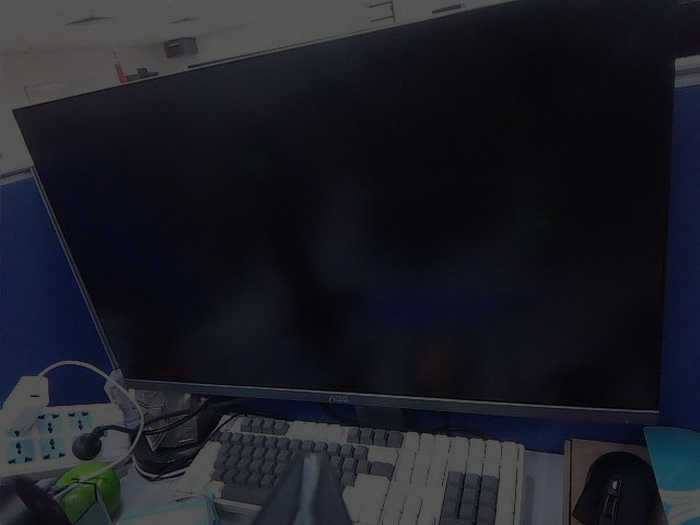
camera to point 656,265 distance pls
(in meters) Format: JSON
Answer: {"estimate_m": 0.395}
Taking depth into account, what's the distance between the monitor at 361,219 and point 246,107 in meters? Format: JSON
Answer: {"estimate_m": 0.138}
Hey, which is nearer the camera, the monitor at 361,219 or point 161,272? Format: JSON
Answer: {"estimate": "monitor at 361,219"}
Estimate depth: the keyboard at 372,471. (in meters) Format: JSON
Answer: {"estimate_m": 0.614}
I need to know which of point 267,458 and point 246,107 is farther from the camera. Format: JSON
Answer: {"estimate": "point 267,458"}
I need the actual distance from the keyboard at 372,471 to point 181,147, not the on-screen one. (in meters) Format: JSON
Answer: {"estimate_m": 0.435}
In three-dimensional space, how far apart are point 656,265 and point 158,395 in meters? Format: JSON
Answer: {"estimate_m": 0.628}
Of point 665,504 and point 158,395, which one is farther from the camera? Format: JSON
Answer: {"estimate": "point 158,395"}
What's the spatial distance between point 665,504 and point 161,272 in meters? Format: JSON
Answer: {"estimate_m": 0.568}
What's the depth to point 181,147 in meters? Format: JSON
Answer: {"estimate_m": 0.466}
